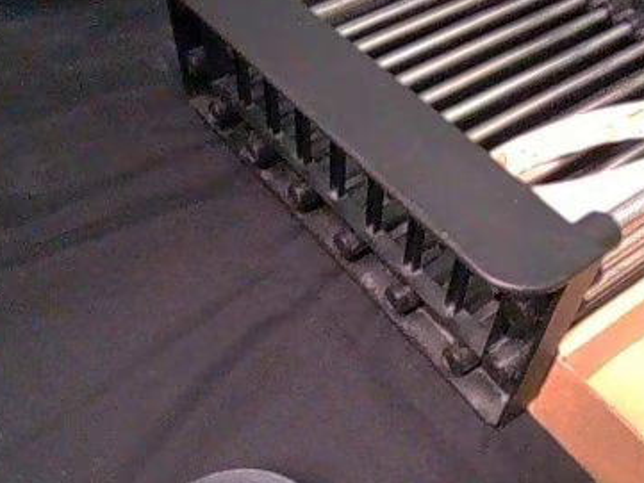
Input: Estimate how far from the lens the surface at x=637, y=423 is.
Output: 229 millimeters from the camera.
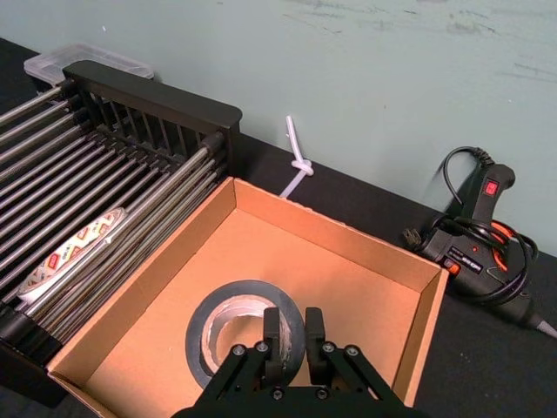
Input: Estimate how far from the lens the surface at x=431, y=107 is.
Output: 295 millimeters from the camera.
